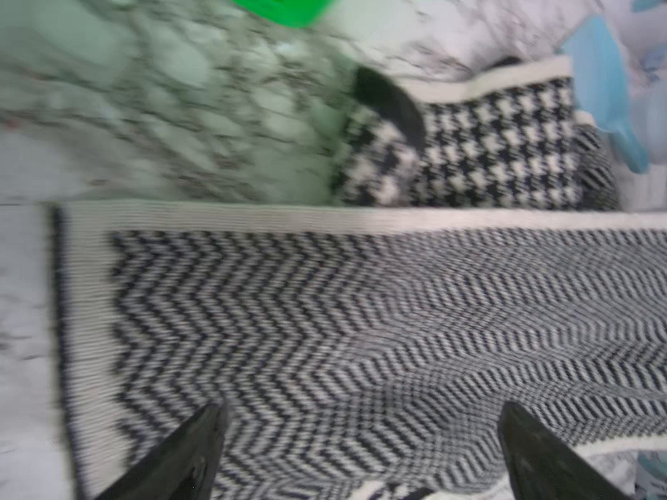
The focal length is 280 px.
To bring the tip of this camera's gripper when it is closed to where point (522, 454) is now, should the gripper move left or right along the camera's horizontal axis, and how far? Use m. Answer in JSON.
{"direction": "right", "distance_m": 0.046}

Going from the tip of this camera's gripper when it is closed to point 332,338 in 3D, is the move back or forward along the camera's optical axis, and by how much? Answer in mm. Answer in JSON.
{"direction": "forward", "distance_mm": 73}

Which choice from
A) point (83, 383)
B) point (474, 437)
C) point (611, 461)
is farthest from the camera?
point (611, 461)

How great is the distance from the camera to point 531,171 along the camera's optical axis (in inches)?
8.32

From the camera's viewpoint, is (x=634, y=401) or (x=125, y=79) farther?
(x=634, y=401)

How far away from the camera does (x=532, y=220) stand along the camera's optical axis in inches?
7.37

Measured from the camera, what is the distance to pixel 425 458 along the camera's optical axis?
176 mm

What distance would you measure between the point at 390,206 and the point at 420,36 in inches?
6.02

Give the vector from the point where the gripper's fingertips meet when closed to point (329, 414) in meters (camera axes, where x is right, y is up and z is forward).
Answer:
(-0.010, -0.042, 0.075)

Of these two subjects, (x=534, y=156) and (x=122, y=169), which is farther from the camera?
(x=534, y=156)

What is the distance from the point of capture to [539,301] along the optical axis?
0.630 ft

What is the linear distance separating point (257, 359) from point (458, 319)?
0.434 feet

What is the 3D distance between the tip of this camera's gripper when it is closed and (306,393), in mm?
80

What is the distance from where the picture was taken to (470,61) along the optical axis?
252 millimetres

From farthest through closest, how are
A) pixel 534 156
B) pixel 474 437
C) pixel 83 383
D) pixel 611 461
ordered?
pixel 611 461 > pixel 534 156 > pixel 474 437 > pixel 83 383

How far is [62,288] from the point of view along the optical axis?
0.456 ft

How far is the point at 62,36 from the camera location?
139 mm

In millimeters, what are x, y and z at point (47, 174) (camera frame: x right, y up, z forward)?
(-127, 32, 137)

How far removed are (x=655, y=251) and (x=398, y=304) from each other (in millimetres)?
218

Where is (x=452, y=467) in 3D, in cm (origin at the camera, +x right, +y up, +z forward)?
(8.1, -13.8, 18.0)

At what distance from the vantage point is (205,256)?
15.7 cm

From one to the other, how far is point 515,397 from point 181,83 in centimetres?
28.9

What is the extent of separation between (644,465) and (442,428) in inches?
28.40

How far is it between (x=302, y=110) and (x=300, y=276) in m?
0.102

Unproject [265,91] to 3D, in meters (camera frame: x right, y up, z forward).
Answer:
(-0.040, 0.090, 0.176)

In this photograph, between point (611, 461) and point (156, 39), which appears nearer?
point (156, 39)

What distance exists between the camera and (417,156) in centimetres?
16.9
